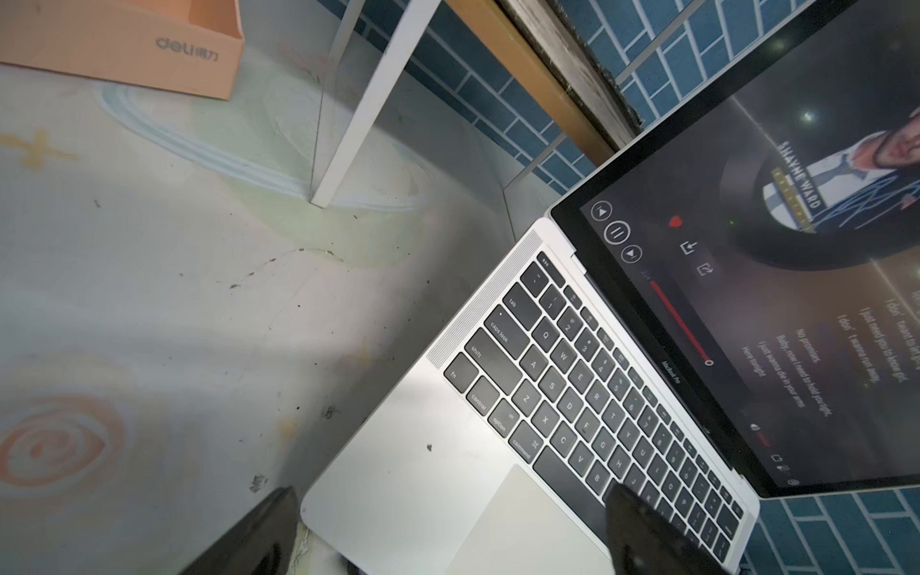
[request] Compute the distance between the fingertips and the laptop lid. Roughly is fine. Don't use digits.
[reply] twenty-two centimetres
